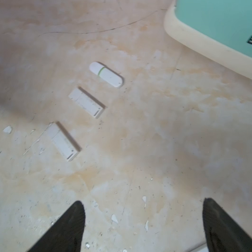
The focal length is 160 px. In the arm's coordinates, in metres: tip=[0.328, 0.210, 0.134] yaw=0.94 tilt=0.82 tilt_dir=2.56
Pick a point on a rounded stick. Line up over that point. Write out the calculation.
Rounded stick: pixel (106, 74)
Where the gripper would land: (148, 193)
Gap right in the image ~ -0.065 m
Gap up in the image ~ 0.160 m
Image right, in the arm's axes = (cos(yaw), sin(yaw)) = (cos(0.94), sin(0.94)) = (0.590, 0.808)
Image up, in the arm's axes = (-sin(yaw), cos(yaw)) = (-0.808, 0.590)
Move = gap right * image right + gap up * image up = -0.065 * (0.590, 0.808) + 0.160 * (-0.808, 0.590) = (-0.168, 0.042) m
Goal = tip + move = (0.328, 0.210) + (-0.168, 0.042) = (0.160, 0.252) m
Length of the move = sqrt((-0.168)**2 + 0.042**2) = 0.173 m
Lined up to begin with (within 0.02 m)? 0.173 >= 0.02, so no
